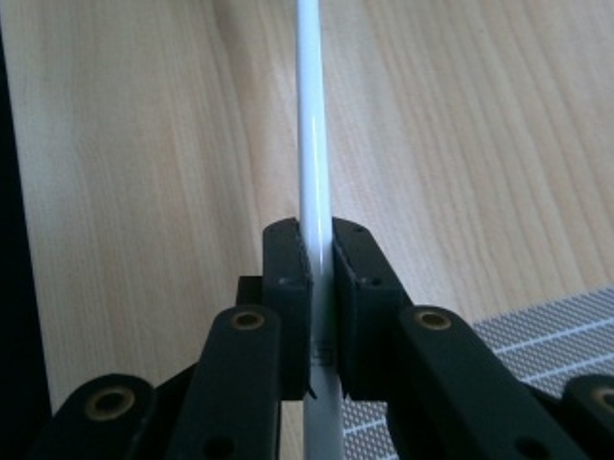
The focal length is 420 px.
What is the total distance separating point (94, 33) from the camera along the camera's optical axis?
0.17 m

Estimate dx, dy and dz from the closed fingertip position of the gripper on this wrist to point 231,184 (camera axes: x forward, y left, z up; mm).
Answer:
(52, 30, 24)

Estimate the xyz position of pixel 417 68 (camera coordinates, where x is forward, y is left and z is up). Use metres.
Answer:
(0.187, -0.048, 0.071)

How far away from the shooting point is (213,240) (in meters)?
0.16

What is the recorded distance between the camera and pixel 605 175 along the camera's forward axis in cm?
18.8

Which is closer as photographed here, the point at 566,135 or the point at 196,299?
the point at 196,299

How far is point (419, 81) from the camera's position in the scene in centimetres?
18.5

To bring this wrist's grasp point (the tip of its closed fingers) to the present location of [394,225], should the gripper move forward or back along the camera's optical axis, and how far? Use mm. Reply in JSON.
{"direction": "forward", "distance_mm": 58}

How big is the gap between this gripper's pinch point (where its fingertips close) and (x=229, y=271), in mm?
55

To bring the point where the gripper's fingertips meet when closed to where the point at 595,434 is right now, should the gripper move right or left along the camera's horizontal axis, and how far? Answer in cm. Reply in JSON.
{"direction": "right", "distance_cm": 3.5}

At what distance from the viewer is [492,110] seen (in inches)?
7.38

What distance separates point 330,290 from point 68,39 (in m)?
0.16

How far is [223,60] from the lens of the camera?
175 mm

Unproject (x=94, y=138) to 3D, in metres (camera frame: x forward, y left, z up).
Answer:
(0.160, 0.085, 0.036)

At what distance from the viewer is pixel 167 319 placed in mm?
151

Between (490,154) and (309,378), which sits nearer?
(309,378)

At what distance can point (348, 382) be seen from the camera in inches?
3.16

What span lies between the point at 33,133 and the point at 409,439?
0.17 metres

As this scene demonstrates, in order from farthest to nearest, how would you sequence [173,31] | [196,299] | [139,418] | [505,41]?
[505,41] → [173,31] → [196,299] → [139,418]

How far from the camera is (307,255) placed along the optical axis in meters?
0.10

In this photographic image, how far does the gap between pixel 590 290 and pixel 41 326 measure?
21.3 cm

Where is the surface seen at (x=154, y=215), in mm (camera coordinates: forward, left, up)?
(158, 59, 6)

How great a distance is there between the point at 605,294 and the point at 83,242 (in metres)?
0.21

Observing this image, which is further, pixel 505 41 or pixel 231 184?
pixel 505 41

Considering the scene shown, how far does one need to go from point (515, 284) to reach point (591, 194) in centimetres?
5.4

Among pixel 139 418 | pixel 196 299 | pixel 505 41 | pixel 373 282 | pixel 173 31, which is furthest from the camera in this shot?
pixel 505 41
